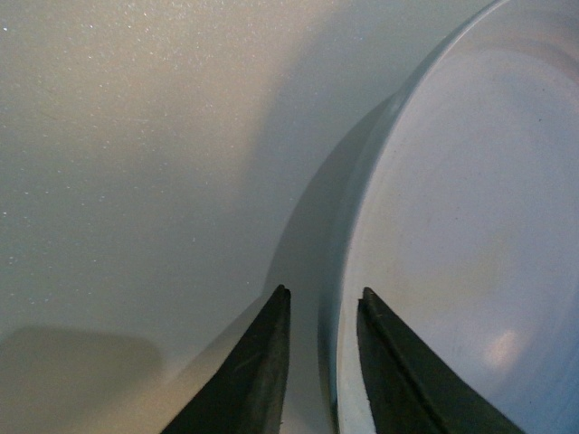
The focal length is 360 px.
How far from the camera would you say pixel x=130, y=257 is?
around 9.2 centimetres
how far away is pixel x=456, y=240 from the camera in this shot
around 12.9 centimetres
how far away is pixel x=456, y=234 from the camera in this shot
around 12.9 centimetres
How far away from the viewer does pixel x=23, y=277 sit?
around 8.3 centimetres
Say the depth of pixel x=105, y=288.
around 9.1 centimetres
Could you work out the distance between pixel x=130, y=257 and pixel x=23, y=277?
around 2.3 centimetres
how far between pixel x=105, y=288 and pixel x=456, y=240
around 11.4 centimetres
